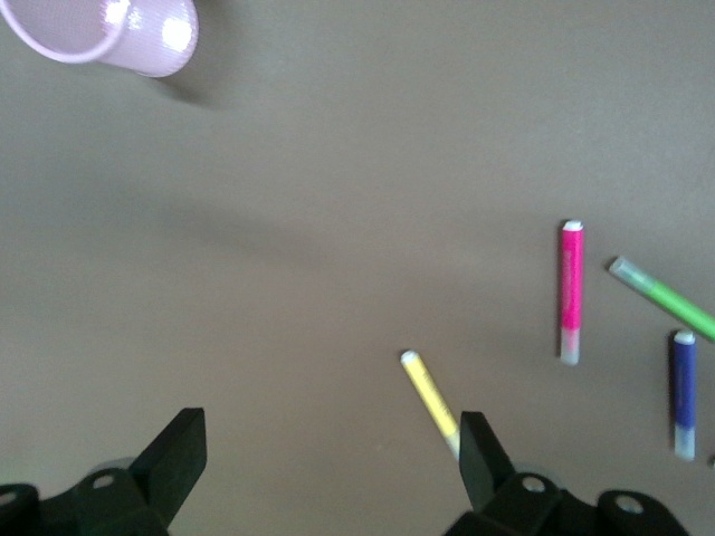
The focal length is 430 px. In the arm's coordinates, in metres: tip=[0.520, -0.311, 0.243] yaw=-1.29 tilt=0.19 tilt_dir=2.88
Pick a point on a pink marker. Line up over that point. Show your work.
Pink marker: at (572, 235)
Going straight down, the gripper lands at: (375, 274)
Gap right in the picture ≈ 0.167 m
Gap up in the picture ≈ 0.038 m
Picture right, in the arm's axes = (cos(yaw), sin(yaw)) = (cos(-1.29), sin(-1.29)) = (0.277, -0.961)
Picture up, in the arm's axes = (-sin(yaw), cos(yaw)) = (0.961, 0.277)
Move = gap right · picture right + gap up · picture up = 0.167 · (0.277, -0.961) + 0.038 · (0.961, 0.277) = (0.083, -0.150) m
Target = tip + move = (0.520, -0.311) + (0.083, -0.150) = (0.603, -0.461) m
Distance to move = √(0.083² + (-0.150)²) = 0.171 m
Lined up before moving (within 0.02 m)? 0.171 ≥ 0.02, so no
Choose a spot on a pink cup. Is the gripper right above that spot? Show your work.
Pink cup: at (148, 38)
Going straight down, the gripper lands at: (375, 274)
Gap right in the picture ≈ -0.147 m
Gap up in the picture ≈ 0.185 m
Picture right, in the arm's axes = (cos(yaw), sin(yaw)) = (cos(-1.29), sin(-1.29)) = (0.277, -0.961)
Picture up, in the arm's axes = (-sin(yaw), cos(yaw)) = (0.961, 0.277)
Move = gap right · picture right + gap up · picture up = -0.147 · (0.277, -0.961) + 0.185 · (0.961, 0.277) = (0.137, 0.193) m
Target = tip + move = (0.520, -0.311) + (0.137, 0.193) = (0.657, -0.118) m
Distance to move = √(0.137² + 0.193²) = 0.237 m
Lined up (within 0.02 m)? 0.237 ≥ 0.02, so no
